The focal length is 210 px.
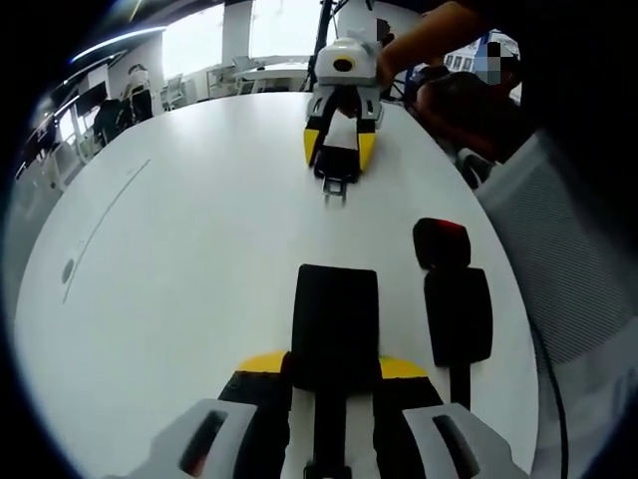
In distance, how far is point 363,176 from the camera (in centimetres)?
24.3

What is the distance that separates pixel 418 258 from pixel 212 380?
0.614ft

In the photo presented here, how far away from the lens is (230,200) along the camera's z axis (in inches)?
7.78

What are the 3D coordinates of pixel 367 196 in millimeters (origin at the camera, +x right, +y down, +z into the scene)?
(41, -65, 221)

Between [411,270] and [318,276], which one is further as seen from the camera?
[411,270]

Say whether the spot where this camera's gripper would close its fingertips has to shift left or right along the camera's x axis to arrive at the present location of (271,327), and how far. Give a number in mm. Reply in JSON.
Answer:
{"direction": "left", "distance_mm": 42}

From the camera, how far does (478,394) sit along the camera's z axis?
0.110 metres

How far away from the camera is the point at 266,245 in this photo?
0.169 m

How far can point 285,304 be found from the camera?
0.143 metres

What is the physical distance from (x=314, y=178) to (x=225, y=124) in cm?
27.7

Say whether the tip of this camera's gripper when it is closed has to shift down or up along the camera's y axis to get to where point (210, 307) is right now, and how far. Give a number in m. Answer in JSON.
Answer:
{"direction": "up", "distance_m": 0.021}

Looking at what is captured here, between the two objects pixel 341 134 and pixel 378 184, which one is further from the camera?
pixel 341 134

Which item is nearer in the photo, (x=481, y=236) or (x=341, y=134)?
(x=481, y=236)

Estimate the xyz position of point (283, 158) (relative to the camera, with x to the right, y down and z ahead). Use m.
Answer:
(-0.059, -0.127, 0.251)

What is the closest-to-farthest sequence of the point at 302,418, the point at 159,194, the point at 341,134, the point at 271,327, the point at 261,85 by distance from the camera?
the point at 302,418
the point at 271,327
the point at 159,194
the point at 341,134
the point at 261,85

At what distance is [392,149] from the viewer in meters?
0.304

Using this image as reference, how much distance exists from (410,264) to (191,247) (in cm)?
19.3

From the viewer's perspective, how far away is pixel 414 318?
0.146 m

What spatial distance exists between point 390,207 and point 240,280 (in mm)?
163

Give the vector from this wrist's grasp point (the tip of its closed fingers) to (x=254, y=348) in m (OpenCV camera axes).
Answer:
(-0.052, 0.001, 0.007)

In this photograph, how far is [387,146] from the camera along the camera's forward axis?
1.012 ft

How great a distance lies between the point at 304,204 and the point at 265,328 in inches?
4.87

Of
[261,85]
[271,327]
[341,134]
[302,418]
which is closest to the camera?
[302,418]

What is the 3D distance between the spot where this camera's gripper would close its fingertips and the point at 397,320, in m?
0.056

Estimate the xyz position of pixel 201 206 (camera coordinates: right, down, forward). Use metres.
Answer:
(-0.134, -0.053, 0.190)

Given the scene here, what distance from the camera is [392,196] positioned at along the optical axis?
227 mm

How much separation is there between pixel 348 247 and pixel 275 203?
8.5 centimetres
